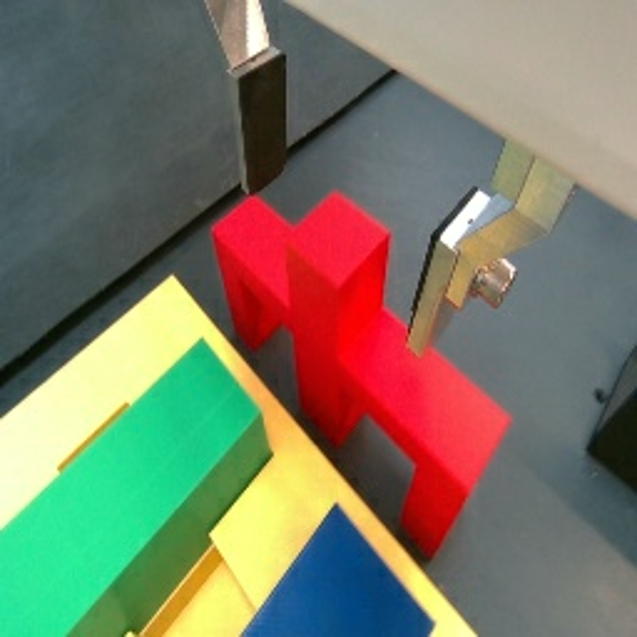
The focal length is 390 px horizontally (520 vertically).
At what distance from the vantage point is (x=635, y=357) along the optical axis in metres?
0.220

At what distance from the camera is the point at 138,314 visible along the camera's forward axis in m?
0.198

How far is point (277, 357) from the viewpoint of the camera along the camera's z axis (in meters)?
0.250

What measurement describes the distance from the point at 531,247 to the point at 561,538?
160 millimetres

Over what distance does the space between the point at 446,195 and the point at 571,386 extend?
0.145m

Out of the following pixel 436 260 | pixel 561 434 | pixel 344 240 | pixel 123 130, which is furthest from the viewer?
pixel 123 130

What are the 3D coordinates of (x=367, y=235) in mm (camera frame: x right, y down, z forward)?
(22, -25, 153)

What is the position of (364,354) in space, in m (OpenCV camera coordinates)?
(0.023, 0.011, 0.166)

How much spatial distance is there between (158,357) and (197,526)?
0.231ft

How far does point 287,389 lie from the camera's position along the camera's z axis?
0.780ft

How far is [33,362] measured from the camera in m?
0.255

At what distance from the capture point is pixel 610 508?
19.5 cm

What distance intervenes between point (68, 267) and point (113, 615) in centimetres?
19.6

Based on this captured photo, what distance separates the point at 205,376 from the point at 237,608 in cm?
7.5

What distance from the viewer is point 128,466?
0.430 feet

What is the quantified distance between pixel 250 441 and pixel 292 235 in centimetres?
6.2

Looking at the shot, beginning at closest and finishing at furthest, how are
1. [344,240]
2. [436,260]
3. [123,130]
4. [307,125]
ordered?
[436,260] < [344,240] < [123,130] < [307,125]

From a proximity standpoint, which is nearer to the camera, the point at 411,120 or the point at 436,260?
the point at 436,260

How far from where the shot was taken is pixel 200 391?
14.4cm

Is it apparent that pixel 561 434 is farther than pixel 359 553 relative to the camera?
Yes

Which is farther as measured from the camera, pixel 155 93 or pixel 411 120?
pixel 411 120

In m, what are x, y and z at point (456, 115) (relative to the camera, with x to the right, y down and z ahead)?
(0.141, -0.150, 0.376)

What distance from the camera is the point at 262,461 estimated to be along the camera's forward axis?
15.7 centimetres
